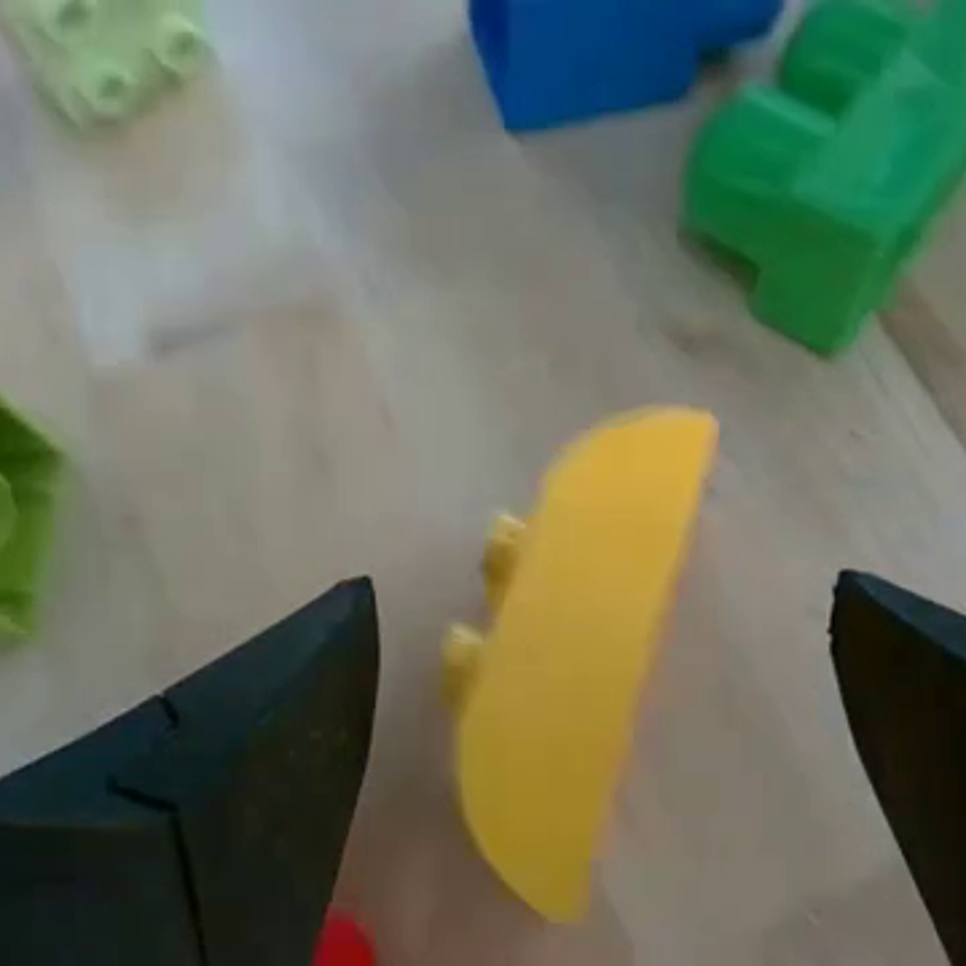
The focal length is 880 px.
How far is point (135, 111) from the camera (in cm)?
17.0
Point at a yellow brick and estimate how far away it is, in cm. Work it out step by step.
Location: (572, 658)
Edge pixels: (489, 866), (617, 417)
Size in the image = sqrt((617 - 489)^2 + (866 - 417)^2) = 467 px
Actual size: about 5.6 cm
Distance = focal length * actual size / size in the image = 880 * 5.6 / 467 = 10.6 cm
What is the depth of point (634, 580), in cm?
10.7
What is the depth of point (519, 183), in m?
0.168
